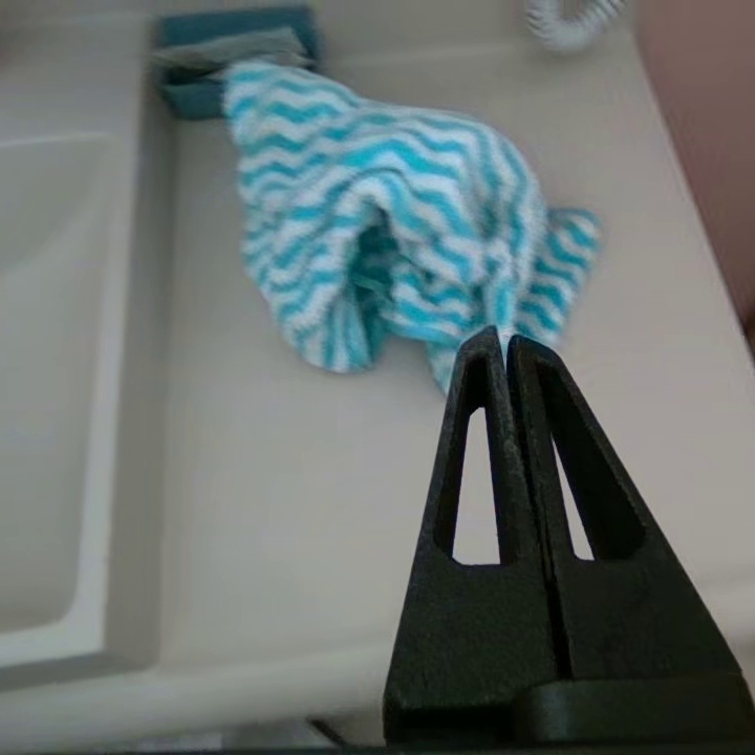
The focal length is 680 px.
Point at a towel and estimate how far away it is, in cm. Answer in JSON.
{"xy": [382, 174], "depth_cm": 35.2}
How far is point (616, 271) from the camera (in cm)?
46.6
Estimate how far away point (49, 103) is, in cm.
44.4
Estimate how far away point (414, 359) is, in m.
0.443
